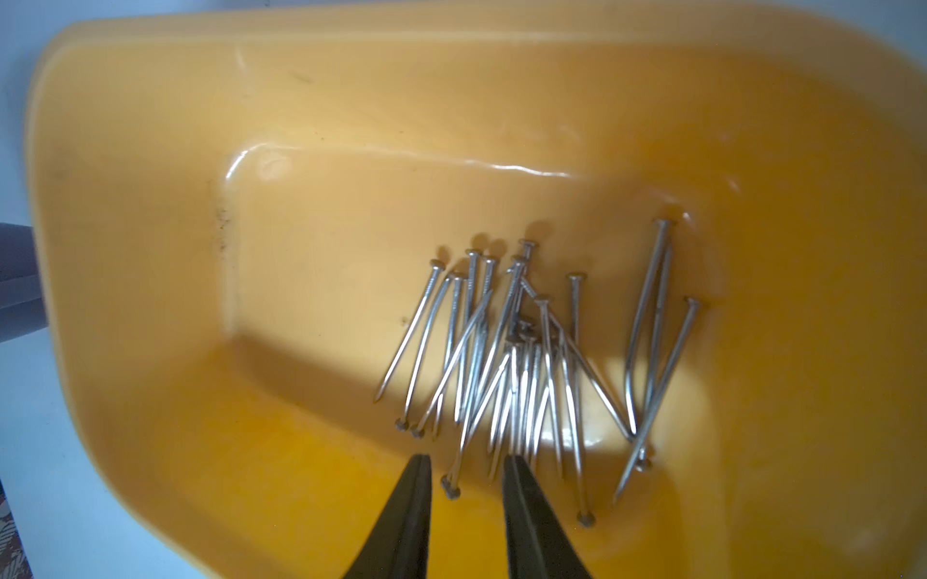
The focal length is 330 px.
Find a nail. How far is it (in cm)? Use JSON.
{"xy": [693, 302], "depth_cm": 10.0}
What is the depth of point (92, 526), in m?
0.314
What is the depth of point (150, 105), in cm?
11.6
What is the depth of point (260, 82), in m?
0.110
